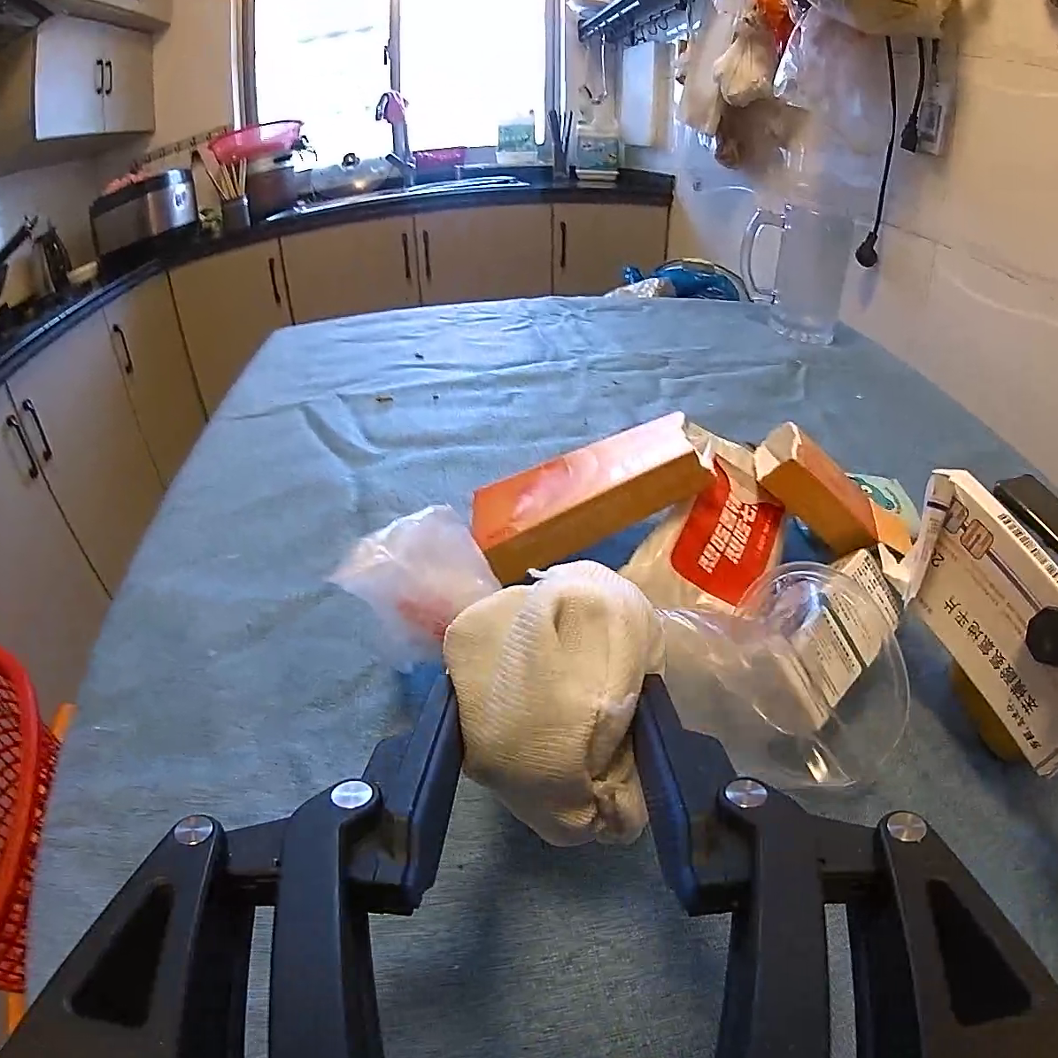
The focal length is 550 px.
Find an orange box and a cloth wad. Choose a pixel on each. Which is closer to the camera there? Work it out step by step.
Orange box: at (555, 508), depth ~ 21.6 cm
Cloth wad: at (551, 660), depth ~ 9.8 cm
Comparison: 9.8 < 21.6
Closer: cloth wad
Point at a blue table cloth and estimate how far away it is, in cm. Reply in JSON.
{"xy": [545, 976], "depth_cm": 11.7}
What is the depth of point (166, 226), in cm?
100.7
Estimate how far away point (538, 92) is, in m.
1.432
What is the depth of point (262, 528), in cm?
26.3
